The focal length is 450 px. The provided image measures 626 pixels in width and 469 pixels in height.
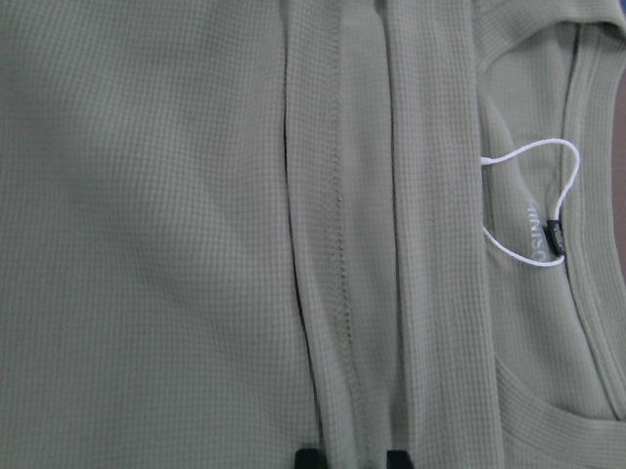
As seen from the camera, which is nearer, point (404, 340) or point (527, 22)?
point (404, 340)

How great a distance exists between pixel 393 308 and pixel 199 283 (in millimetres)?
70

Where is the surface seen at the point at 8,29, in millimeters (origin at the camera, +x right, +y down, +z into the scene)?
(-102, -68, 149)

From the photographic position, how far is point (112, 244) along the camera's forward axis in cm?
15.4

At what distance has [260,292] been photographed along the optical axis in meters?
0.150

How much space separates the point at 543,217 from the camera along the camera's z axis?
7.18 inches

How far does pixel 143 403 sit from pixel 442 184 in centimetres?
13.3

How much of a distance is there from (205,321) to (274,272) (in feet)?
0.094

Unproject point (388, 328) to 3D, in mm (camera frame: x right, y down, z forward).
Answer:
(27, 35, 166)

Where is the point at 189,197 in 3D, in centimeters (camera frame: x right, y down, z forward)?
(-4.2, -1.2, 15.2)

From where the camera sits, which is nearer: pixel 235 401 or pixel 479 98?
pixel 235 401

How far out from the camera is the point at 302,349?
0.154m

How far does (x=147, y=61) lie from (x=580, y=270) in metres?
0.186

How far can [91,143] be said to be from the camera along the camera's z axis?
5.81 inches

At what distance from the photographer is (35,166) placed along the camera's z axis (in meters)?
0.153

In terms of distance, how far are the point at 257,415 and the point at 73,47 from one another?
5.51 inches

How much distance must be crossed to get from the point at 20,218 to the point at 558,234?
7.71 inches

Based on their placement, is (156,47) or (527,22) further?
(527,22)

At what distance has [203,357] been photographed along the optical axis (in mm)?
155

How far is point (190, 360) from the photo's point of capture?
0.506ft

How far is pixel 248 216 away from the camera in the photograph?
158 millimetres
